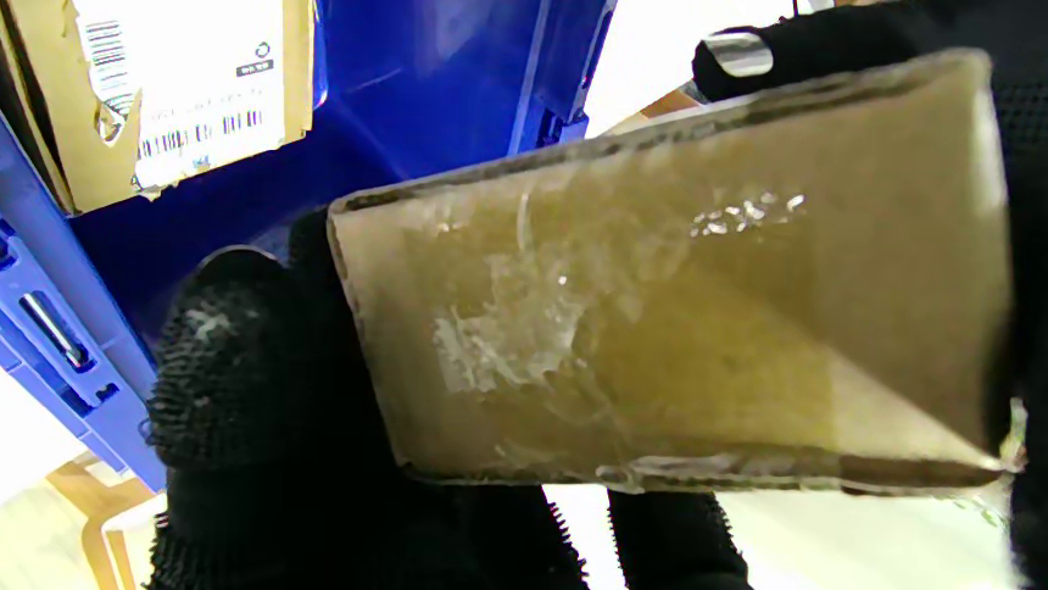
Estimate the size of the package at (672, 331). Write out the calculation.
Actual span ≈ 8.0 cm
Opposite edges: (377, 397), (1008, 258)
Span in pixels = sqrt((1008 - 377)^2 + (397 - 258)^2) = 646 px
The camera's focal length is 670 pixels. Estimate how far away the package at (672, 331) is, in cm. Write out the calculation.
Distance from the camera = focal length * actual span / span in pixels = 670 * 8.0 / 646 = 8.3 cm
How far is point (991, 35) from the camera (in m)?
0.17
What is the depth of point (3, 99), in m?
0.22
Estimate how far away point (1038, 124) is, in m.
0.17
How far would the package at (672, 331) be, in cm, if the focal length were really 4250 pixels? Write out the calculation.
Distance from the camera = focal length * actual span / span in pixels = 4250 * 8.0 / 646 = 52.6 cm
